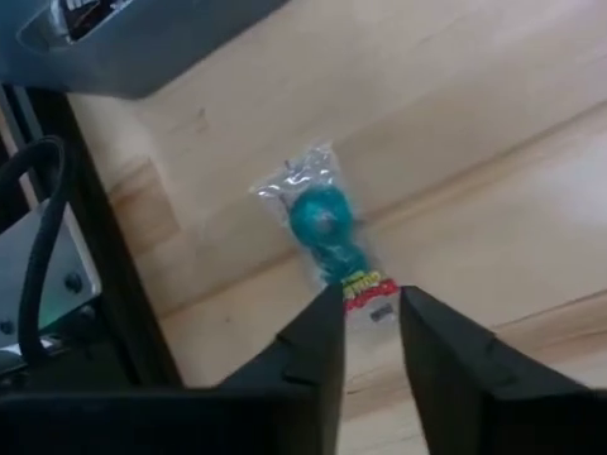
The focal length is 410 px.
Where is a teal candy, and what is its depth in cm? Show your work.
Position in the image: (323, 220)
Edges: (308, 190), (346, 277)
Apparent span = sqrt((346 - 308)^2 + (277 - 190)^2) = 95 px
Physical span: about 3.7 cm
Distance = focal length * physical span / apparent span = 410 * 3.7 / 95 = 16.0 cm
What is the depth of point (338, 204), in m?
0.158
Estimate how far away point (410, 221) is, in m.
0.154
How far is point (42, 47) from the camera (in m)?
0.132
